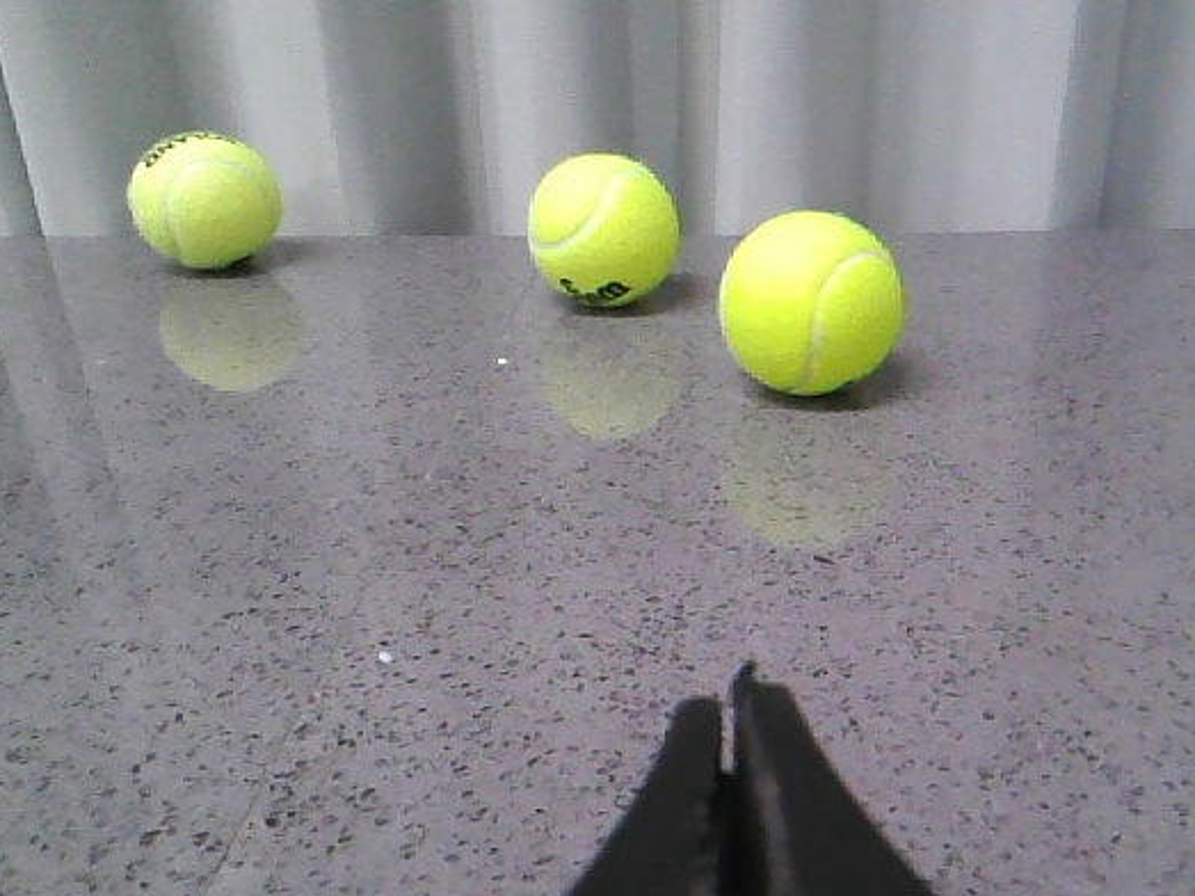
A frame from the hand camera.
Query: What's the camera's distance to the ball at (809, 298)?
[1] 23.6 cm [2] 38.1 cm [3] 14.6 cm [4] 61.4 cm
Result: [2] 38.1 cm
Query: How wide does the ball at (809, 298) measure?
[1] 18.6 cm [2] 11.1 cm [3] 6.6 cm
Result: [3] 6.6 cm
